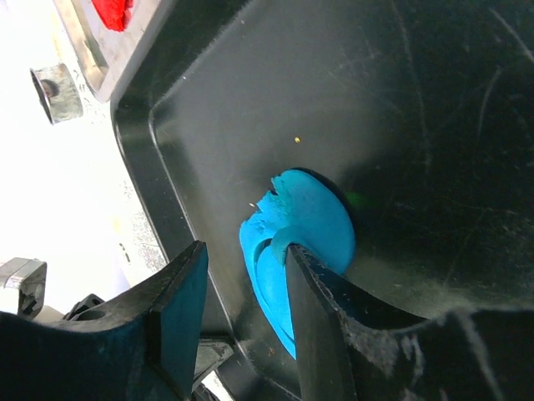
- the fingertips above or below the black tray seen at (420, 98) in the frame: below
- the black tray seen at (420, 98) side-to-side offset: right: 47 mm
